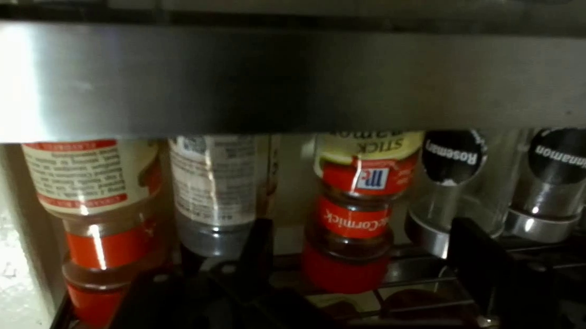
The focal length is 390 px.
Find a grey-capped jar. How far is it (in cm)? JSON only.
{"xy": [217, 211], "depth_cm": 14.3}
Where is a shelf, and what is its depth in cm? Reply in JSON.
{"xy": [283, 85], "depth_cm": 8.9}
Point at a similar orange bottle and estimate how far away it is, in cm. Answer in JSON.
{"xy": [104, 248], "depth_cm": 14.6}
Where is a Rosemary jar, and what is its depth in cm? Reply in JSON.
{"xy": [454, 174], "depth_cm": 16.2}
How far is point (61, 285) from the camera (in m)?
0.188
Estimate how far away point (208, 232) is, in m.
0.148
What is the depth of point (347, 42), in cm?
8.8
